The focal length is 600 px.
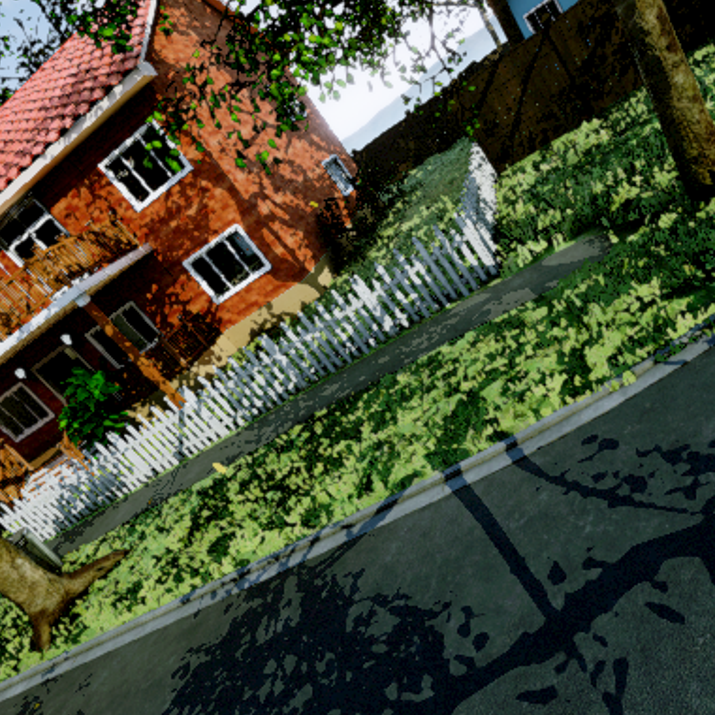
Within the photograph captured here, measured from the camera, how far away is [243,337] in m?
17.1

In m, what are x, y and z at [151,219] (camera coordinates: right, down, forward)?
(-5.14, -3.57, 15.99)

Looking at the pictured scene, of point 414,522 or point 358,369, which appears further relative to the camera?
point 358,369

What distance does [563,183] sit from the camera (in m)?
10.7

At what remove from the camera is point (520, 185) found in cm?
1271

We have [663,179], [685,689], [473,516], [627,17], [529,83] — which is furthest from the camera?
[529,83]

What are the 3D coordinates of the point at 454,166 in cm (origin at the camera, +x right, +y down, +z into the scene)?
(338, -655, 2005)

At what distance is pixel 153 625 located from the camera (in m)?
7.56

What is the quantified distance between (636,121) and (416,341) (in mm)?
6446

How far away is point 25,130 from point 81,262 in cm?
498

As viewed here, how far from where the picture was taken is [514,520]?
15.4 feet

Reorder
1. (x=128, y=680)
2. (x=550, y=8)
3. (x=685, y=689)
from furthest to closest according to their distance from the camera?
(x=550, y=8) → (x=128, y=680) → (x=685, y=689)

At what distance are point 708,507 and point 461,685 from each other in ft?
6.26

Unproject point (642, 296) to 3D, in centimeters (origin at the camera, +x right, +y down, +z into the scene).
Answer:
(306, -66, 608)

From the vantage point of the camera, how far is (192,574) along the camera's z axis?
24.9 feet

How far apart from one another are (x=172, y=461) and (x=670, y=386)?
32.7 ft

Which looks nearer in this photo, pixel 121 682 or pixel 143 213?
pixel 121 682

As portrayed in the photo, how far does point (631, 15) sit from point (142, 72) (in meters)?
11.0

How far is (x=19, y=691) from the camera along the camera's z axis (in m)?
8.61

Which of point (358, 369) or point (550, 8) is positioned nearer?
point (358, 369)

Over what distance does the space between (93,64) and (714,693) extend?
17.6 metres

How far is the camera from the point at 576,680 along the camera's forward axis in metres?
3.30

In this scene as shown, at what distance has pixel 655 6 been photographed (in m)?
6.05
